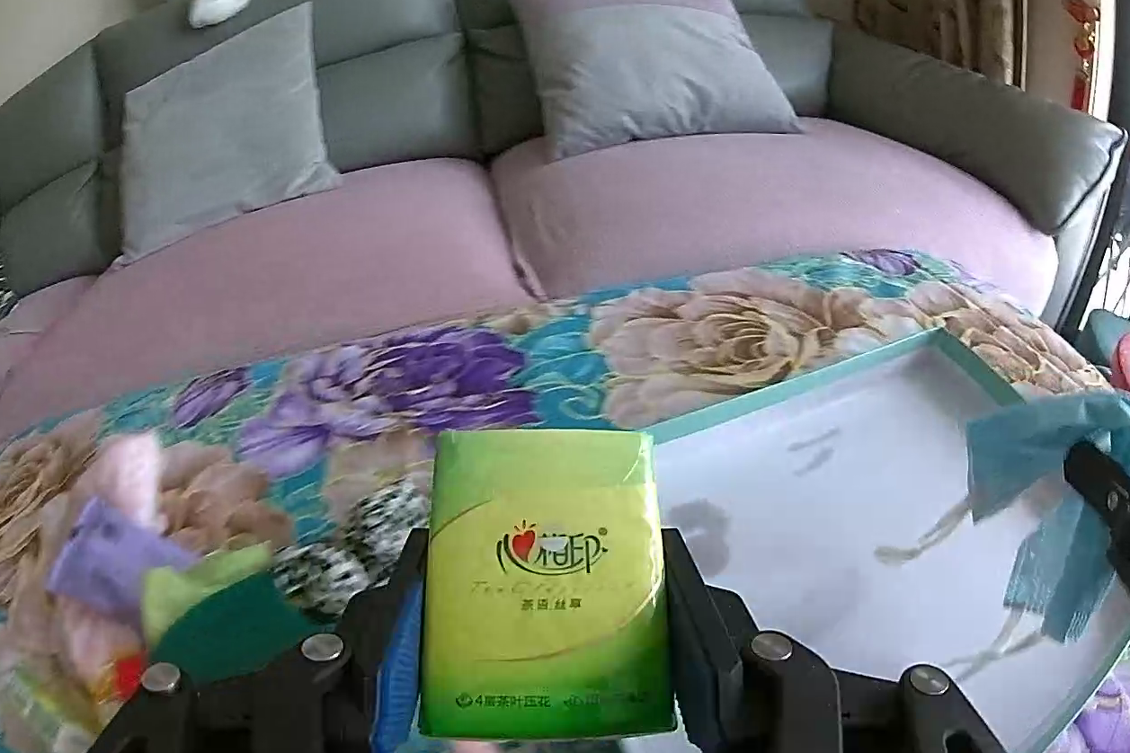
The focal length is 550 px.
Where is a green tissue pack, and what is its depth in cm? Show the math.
Pixel: (547, 576)
Edge pixels: (425, 584), (664, 584)
Apparent span = 664 - 425 = 239 px
True span ≈ 4.5 cm
Distance from the camera = focal length * true span / apparent span = 550 * 4.5 / 239 = 10.4 cm
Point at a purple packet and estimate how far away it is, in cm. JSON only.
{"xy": [101, 562], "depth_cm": 20.7}
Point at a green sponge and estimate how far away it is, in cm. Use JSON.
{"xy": [227, 630], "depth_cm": 18.6}
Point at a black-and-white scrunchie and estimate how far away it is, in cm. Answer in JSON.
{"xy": [354, 549], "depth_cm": 22.8}
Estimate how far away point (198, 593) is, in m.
0.20
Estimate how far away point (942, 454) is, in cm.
25.7
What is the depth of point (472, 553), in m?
0.10
